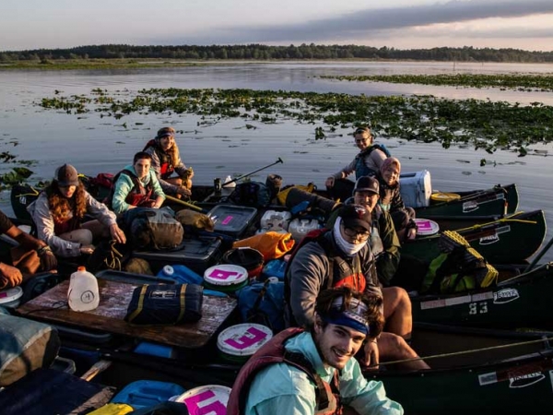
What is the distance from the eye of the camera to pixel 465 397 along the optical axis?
157 inches

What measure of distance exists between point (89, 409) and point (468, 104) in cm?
2864

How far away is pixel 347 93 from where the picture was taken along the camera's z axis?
118 feet

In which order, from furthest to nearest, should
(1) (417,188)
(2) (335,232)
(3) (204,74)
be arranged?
(3) (204,74)
(1) (417,188)
(2) (335,232)

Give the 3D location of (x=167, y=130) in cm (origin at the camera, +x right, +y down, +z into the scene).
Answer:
(-208, -147, 950)

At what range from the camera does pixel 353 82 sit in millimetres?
51251

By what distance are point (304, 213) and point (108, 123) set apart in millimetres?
17117

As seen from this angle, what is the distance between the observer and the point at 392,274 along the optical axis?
5586 mm

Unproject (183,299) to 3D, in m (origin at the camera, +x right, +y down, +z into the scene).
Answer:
(-0.81, 0.80, 4.35)

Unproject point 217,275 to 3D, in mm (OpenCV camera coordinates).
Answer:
(-649, 742, 5436)

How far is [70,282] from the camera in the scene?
185 inches

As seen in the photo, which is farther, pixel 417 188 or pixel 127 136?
pixel 127 136

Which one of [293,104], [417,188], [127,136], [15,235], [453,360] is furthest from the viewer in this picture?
[293,104]

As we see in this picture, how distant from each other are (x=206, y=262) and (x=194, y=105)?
23.4m

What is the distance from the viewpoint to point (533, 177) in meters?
13.0

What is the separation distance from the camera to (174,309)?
430 cm

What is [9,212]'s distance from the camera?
10768 mm

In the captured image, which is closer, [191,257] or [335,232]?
[335,232]

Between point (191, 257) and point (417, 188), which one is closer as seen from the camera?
point (191, 257)

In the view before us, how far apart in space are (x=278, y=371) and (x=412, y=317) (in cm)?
353

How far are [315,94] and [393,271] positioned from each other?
3033 centimetres

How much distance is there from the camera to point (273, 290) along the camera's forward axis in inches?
183

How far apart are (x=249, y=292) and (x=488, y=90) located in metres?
42.1
